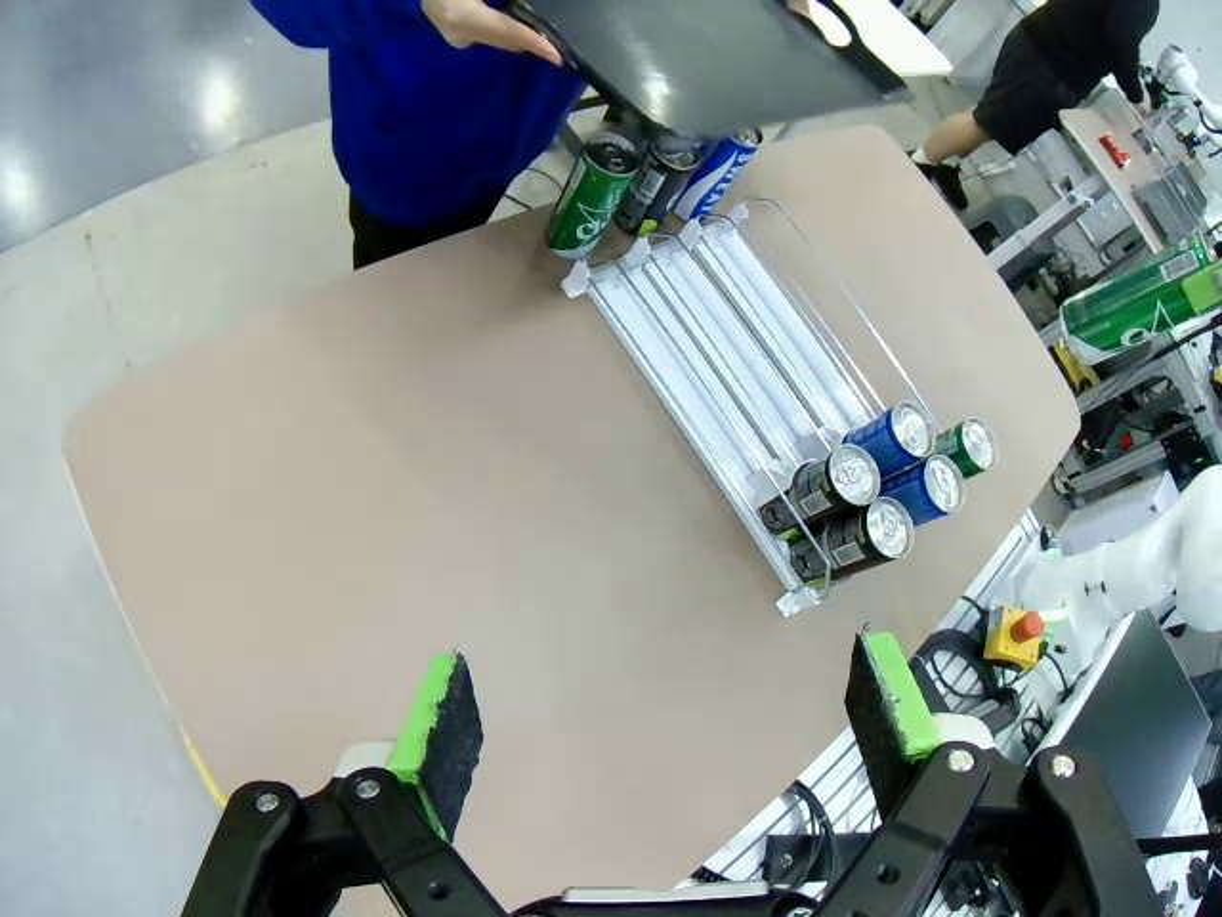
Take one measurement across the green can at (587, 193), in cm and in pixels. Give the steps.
True size: about 5.0 cm
Opposite edges: (566, 183), (616, 208)
Size in pixels = sqrt((616 - 566)^2 + (208 - 183)^2) = 56 px
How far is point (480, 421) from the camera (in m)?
0.575
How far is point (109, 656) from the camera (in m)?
1.075
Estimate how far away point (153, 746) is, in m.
1.054
